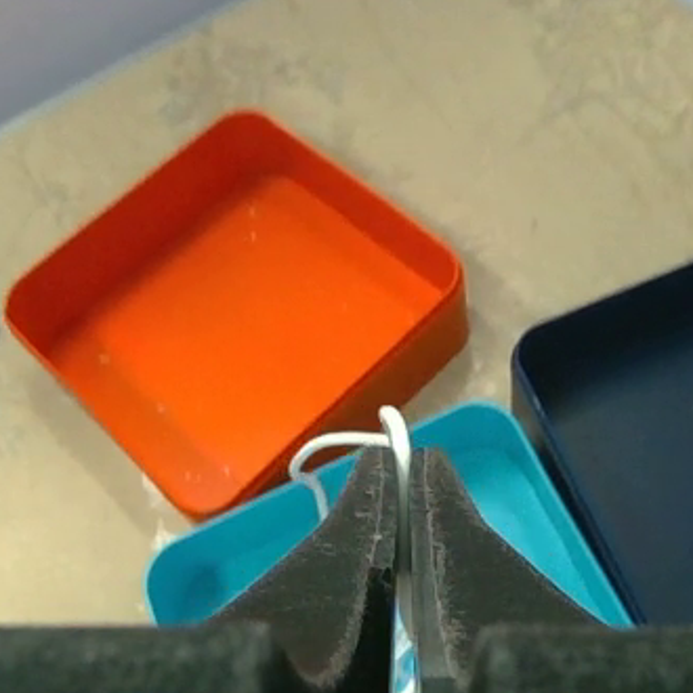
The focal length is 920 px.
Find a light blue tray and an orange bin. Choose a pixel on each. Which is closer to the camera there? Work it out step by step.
Light blue tray: at (208, 565), depth ≈ 43.9 cm
Orange bin: at (244, 311), depth ≈ 52.4 cm
Compare the depths: 43.9 < 52.4
Closer: light blue tray
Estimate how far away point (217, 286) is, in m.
0.534
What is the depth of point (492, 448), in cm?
46.2
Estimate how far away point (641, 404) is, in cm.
47.1
